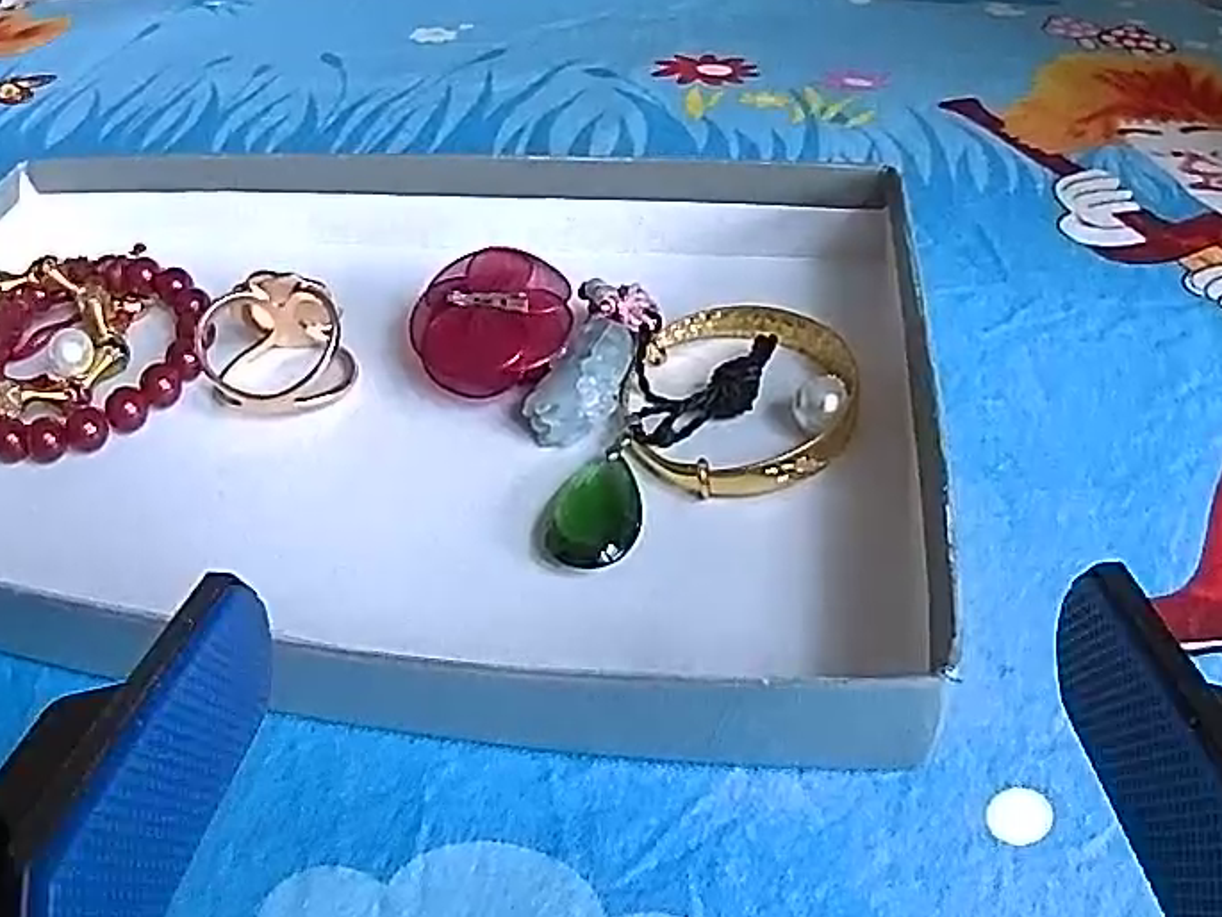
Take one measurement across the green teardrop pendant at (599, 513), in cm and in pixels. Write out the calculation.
True size ≈ 2.6 cm
Edge pixels: (553, 560), (635, 478)
Apparent size = √((635 − 553)² + (560 − 478)²) = 116 px
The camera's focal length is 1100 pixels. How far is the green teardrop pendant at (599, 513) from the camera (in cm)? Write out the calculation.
Depth = focal length × true size / apparent size = 1100 × 2.6 / 116 = 24.7 cm
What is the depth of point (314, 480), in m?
0.252
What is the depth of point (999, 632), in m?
0.214
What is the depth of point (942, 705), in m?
0.172
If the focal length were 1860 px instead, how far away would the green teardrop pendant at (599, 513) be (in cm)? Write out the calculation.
Depth = focal length × true size / apparent size = 1860 × 2.6 / 116 = 41.7 cm
